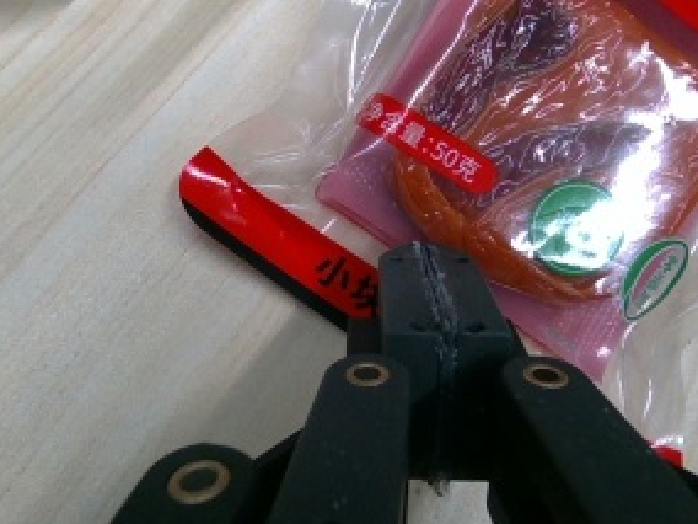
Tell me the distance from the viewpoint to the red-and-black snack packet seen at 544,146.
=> 10.7 cm
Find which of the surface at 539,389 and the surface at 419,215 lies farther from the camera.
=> the surface at 419,215
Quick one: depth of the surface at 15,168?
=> 11.2 cm
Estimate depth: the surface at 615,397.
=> 10.6 cm
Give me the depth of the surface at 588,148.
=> 10.7 cm
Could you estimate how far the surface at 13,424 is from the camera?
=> 9.8 cm
